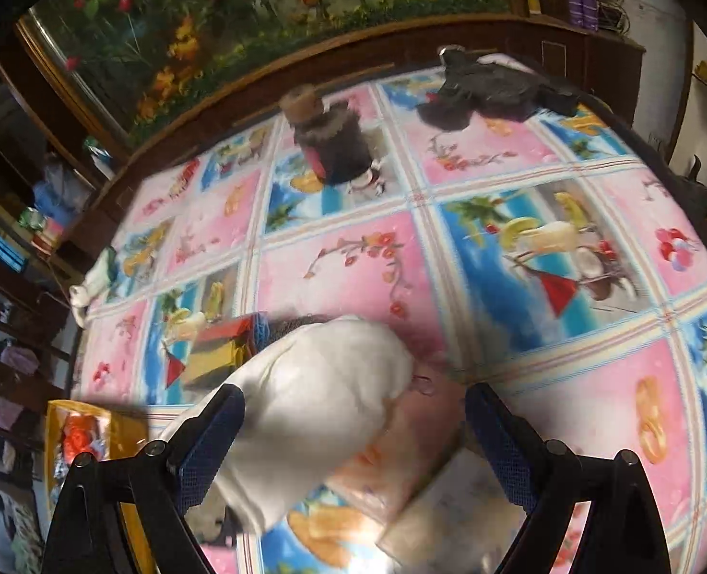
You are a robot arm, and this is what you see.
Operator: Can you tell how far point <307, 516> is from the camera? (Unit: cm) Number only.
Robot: 12.9
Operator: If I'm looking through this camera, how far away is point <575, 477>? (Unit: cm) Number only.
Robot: 4.8
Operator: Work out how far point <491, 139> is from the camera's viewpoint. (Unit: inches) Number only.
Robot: 9.2
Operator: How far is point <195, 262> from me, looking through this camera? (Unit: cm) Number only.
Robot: 27.6
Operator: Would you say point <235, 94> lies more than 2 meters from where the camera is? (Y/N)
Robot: N.
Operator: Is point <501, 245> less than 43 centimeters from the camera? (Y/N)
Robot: Y.
